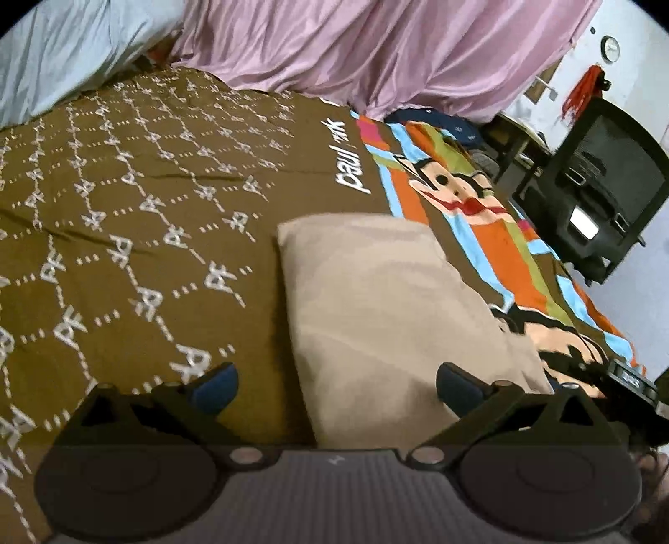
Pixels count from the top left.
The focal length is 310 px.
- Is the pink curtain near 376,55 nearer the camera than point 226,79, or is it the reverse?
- point 226,79
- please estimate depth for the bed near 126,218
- 0.274 metres
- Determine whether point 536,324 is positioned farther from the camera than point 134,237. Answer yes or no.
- yes
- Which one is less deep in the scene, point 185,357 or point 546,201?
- point 185,357
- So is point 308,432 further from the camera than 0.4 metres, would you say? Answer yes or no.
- no
